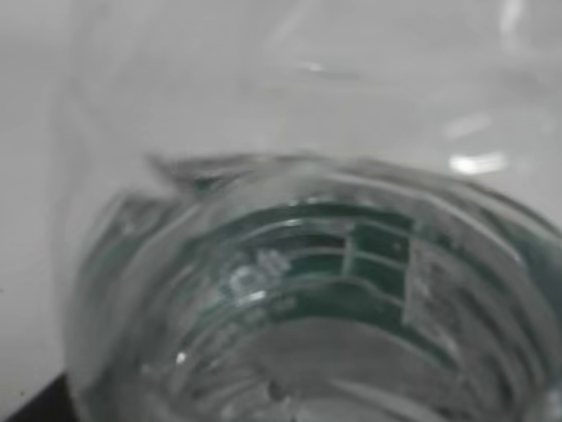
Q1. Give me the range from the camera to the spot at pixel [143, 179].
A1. 250mm

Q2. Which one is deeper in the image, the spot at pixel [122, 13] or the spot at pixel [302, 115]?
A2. the spot at pixel [122, 13]

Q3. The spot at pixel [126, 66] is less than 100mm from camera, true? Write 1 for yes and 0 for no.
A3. 0

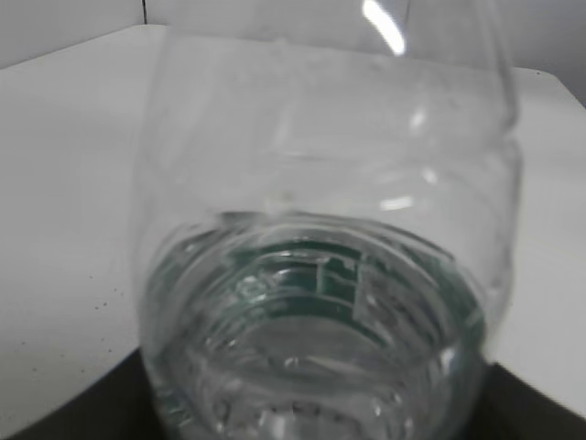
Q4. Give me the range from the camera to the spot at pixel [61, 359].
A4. 173mm

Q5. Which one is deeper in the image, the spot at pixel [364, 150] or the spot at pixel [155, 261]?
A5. the spot at pixel [364, 150]

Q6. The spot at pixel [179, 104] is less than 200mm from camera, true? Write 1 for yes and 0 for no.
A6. 0

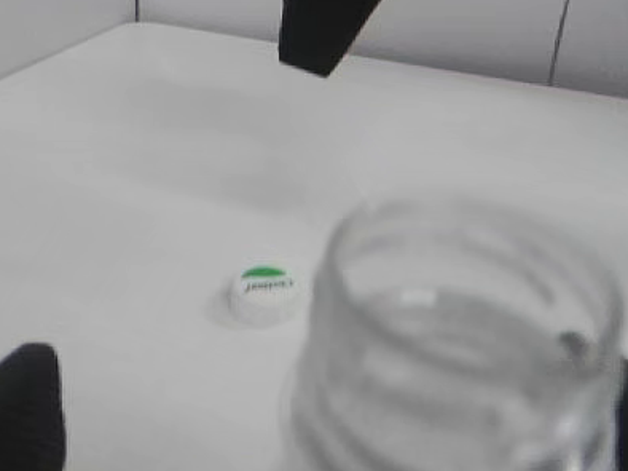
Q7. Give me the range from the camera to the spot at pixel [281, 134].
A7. 517mm

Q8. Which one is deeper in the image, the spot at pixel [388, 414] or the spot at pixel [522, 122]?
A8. the spot at pixel [522, 122]

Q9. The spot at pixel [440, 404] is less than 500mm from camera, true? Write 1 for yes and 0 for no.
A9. 1

